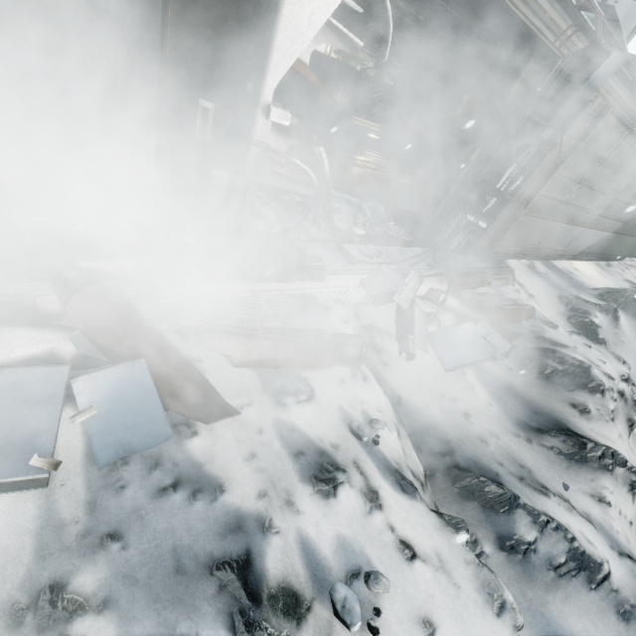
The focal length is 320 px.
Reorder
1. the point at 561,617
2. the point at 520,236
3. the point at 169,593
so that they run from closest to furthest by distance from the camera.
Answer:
the point at 169,593 < the point at 561,617 < the point at 520,236

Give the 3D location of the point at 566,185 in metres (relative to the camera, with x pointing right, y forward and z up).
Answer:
(4.68, 5.98, 2.49)

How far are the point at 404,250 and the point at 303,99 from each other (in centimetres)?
888

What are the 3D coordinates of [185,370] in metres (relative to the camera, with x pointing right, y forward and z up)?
(-0.90, 2.17, -0.36)

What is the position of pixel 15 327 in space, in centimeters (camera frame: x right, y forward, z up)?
(-181, 190, -6)

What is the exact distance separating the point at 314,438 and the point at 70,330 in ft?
5.82

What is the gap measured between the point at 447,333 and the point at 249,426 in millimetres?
2689

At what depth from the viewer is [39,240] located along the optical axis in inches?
86.1

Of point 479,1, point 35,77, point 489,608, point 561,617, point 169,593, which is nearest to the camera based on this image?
point 169,593

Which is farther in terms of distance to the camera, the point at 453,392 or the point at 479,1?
the point at 479,1

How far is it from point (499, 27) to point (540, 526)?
12301 mm

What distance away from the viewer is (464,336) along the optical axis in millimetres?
3873

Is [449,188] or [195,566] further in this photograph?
[449,188]

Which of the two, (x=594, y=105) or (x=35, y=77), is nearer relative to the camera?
(x=35, y=77)

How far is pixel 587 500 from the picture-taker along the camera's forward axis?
2996 millimetres

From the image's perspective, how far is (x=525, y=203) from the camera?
597 cm

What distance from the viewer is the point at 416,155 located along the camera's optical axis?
462 inches

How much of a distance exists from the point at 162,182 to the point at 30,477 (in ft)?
6.84

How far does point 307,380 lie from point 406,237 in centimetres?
356

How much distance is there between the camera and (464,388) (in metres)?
3.66

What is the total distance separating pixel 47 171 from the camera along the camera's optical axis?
243 centimetres

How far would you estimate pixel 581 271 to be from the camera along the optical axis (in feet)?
30.1

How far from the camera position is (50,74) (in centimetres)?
206
